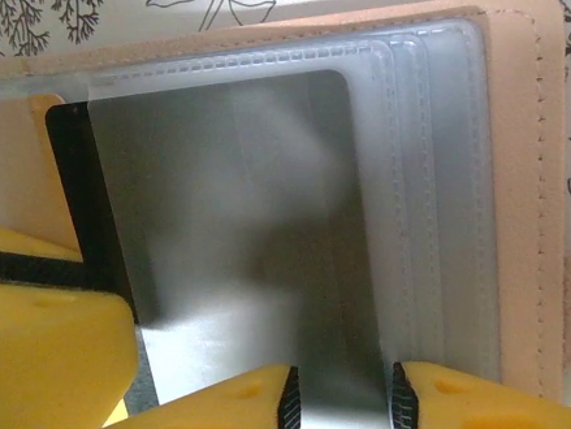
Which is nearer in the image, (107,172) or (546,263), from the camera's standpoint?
(546,263)

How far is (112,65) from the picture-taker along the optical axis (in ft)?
0.31

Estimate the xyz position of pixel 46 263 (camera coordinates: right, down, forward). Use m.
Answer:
(-0.044, 0.009, 0.099)

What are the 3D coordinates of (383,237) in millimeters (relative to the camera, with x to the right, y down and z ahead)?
(16, 4, 84)

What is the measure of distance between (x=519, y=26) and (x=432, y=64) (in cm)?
1.3

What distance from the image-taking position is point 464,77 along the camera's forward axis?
7.1 cm

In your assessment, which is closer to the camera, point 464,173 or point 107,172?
point 464,173

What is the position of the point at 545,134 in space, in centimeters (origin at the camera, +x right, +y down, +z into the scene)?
(3.8, -1.2, 7.1)

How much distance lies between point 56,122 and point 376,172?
6.0cm

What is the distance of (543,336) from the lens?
79 mm

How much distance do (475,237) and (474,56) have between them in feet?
0.09

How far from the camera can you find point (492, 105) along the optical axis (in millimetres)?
72

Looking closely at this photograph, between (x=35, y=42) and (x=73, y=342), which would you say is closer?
(x=73, y=342)

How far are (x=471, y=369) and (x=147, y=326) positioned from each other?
63mm

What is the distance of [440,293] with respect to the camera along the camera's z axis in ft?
0.27

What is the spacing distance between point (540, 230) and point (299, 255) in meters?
0.04

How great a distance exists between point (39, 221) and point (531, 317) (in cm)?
9.8

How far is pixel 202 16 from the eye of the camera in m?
0.09

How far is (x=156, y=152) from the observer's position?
93 mm

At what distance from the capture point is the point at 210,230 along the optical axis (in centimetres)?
9.5

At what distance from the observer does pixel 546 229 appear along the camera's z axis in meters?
0.07
